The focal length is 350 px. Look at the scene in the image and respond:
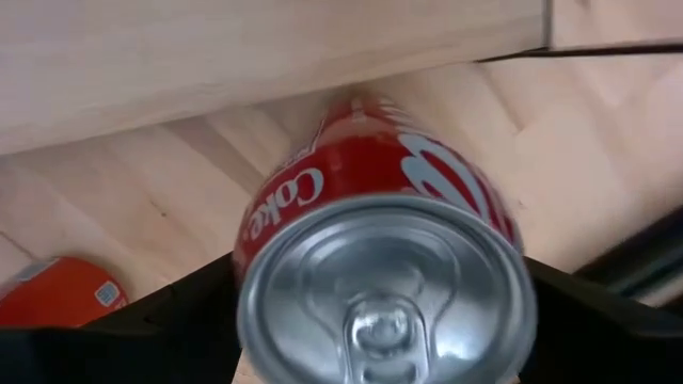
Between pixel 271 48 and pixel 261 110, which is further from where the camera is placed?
pixel 261 110

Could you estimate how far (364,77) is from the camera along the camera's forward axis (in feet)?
0.408

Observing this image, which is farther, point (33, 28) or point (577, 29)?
point (577, 29)

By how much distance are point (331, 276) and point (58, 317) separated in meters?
0.168

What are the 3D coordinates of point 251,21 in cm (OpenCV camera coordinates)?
(-3.0, -6.0, 11.9)

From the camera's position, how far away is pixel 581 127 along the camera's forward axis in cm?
16.7

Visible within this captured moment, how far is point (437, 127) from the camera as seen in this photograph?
6.54 inches

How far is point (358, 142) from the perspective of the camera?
0.239 feet

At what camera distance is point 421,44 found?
0.394 feet

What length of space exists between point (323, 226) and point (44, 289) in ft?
0.596

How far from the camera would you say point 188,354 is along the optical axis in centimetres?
6.7

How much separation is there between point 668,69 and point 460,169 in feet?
0.527

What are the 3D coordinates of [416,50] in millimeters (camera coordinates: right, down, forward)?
(27, -50, 121)

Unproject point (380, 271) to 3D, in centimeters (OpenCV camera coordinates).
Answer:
(0.8, 1.4, 6.5)

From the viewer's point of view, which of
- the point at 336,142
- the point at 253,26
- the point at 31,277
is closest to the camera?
the point at 336,142

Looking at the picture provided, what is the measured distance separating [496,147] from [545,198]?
4.1 centimetres

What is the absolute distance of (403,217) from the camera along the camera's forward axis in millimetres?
61

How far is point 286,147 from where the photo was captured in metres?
0.172

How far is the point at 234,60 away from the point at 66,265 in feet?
0.498

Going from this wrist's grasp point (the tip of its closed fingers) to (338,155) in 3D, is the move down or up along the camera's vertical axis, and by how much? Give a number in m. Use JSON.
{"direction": "up", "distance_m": 0.026}

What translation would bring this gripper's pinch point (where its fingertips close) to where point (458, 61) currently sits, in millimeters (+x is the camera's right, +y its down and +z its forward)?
(32, -65, 13)

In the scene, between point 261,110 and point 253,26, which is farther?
point 261,110

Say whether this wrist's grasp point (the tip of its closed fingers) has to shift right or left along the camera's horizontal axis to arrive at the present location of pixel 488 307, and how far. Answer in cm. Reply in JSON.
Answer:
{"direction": "right", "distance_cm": 1.8}

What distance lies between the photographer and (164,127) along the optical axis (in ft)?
0.560

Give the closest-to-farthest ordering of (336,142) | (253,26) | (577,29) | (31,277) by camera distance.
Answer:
(336,142) < (253,26) < (577,29) < (31,277)

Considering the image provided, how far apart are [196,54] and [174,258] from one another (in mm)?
120

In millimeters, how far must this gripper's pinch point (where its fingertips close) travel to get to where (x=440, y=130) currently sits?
84
